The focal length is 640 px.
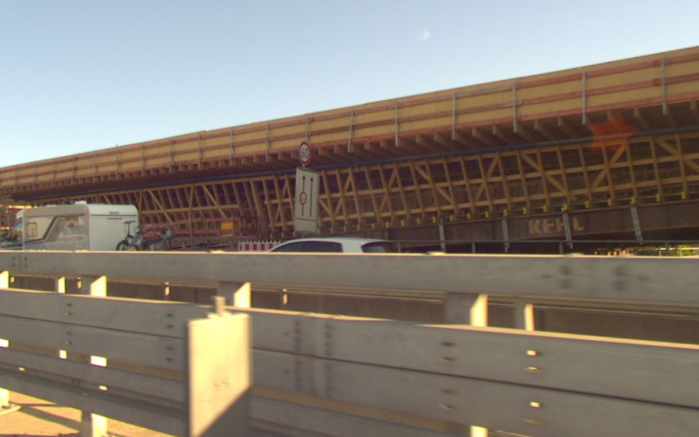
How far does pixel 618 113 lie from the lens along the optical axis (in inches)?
726

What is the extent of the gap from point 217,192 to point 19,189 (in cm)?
1339

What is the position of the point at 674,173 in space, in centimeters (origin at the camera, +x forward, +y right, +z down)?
(2014, 918, -123)

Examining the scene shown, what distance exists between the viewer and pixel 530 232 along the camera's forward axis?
70.8 feet

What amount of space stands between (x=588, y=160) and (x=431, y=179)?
4956 mm

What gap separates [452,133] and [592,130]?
159 inches

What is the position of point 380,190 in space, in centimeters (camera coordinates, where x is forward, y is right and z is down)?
(2378, 106, -97)

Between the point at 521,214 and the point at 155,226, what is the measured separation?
12121mm

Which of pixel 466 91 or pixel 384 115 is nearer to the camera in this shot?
pixel 466 91

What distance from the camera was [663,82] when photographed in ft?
56.7

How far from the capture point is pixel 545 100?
61.4 ft

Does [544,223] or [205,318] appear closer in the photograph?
[205,318]

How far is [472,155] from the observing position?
21.9 meters

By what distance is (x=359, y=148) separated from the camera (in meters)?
22.3

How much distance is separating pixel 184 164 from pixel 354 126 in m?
8.47

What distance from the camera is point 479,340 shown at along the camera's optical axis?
8.02 meters

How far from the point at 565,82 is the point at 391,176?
6958 mm

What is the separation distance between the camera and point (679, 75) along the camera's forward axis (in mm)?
17049

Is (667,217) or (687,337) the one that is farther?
(667,217)

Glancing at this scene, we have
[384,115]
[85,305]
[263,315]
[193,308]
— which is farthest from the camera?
[384,115]

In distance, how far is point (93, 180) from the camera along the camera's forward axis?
96.7 feet

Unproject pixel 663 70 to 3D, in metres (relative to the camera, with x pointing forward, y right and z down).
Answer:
(17.31, 7.61, -3.54)

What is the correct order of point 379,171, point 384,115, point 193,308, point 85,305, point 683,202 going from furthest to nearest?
point 379,171 > point 384,115 > point 683,202 > point 85,305 > point 193,308
